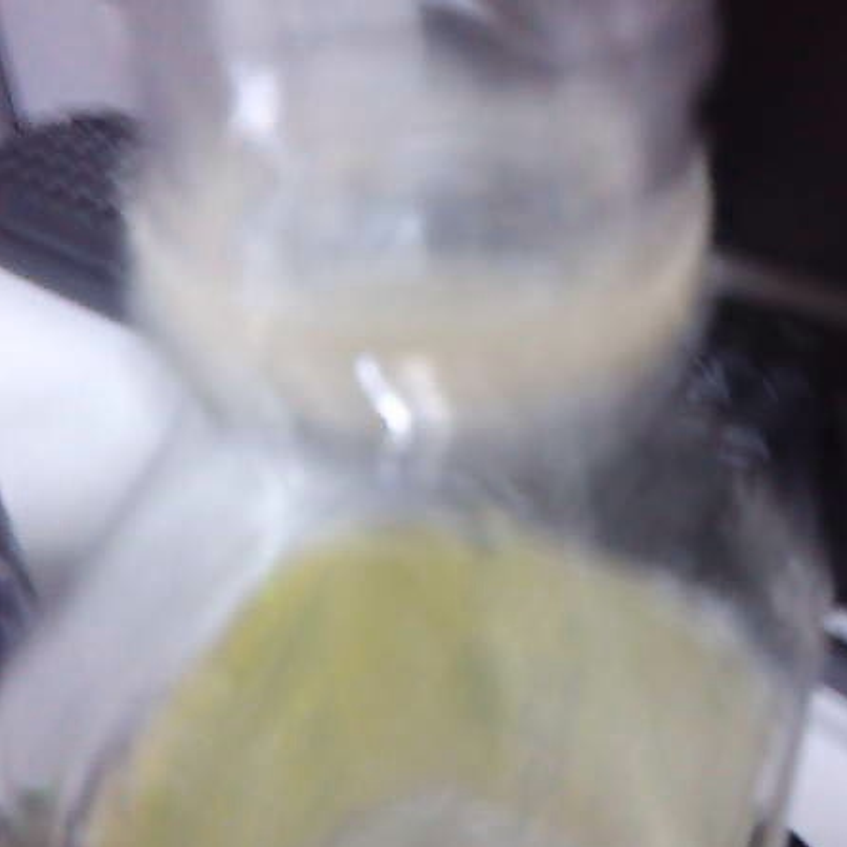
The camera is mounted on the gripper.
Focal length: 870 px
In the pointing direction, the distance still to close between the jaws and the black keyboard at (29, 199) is 13 inches.
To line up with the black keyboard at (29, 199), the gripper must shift left.
